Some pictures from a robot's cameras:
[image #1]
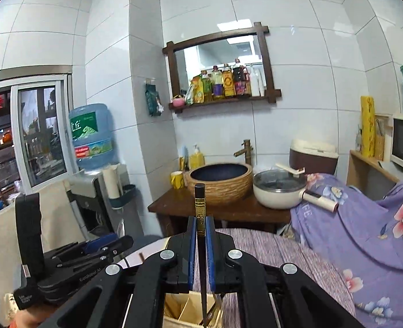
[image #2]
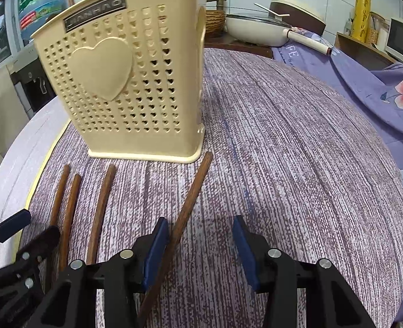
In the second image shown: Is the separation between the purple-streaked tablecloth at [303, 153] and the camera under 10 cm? No
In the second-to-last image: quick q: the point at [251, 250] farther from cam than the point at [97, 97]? No
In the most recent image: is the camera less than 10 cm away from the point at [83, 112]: No
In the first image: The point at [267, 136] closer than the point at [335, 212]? No
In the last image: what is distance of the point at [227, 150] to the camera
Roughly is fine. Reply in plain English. The camera is separated from the point at [227, 150] by 18 cm.
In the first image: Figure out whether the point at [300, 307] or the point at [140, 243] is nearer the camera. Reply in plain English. Of the point at [300, 307] and the point at [140, 243], the one nearer the lens is the point at [300, 307].
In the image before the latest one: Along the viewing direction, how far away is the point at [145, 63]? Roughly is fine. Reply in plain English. By my estimate, the point at [145, 63] is 99 cm from the camera.
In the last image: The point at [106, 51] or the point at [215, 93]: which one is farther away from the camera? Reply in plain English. Out of the point at [106, 51] and the point at [215, 93], the one further from the camera is the point at [215, 93].
